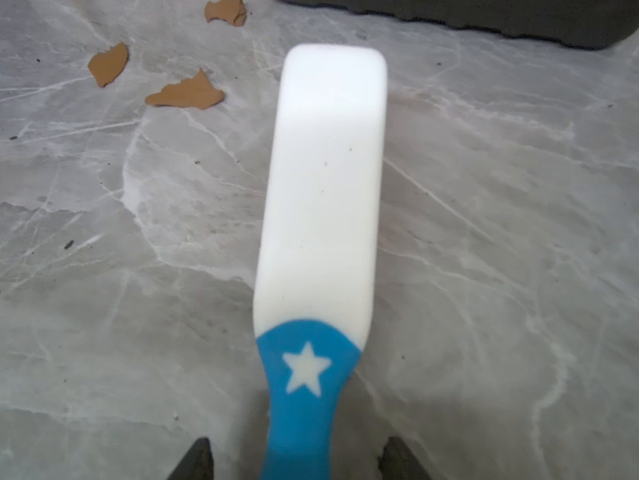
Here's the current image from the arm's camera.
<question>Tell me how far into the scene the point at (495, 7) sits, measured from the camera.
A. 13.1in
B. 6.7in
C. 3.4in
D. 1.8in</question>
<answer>B</answer>
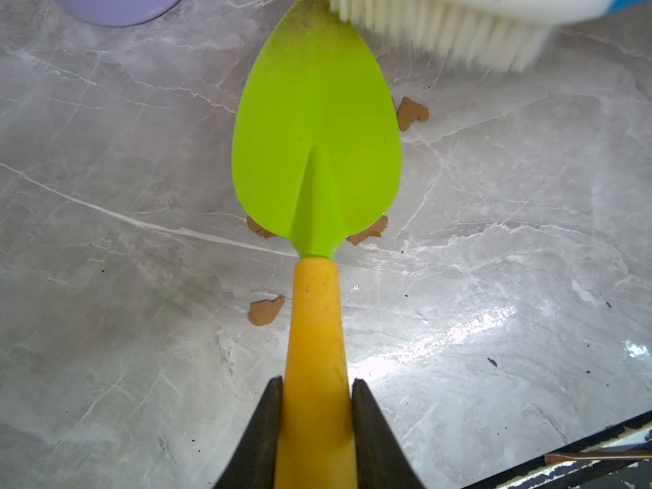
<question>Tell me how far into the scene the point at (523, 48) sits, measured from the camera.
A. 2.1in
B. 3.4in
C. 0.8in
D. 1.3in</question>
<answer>B</answer>
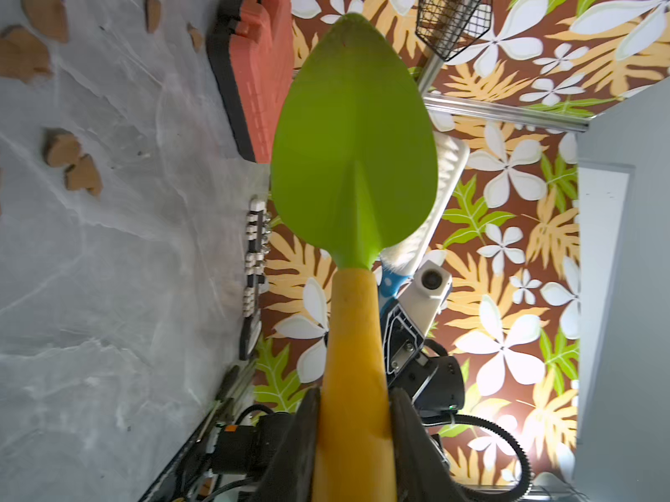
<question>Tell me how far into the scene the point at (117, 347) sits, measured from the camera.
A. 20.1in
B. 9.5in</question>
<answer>B</answer>
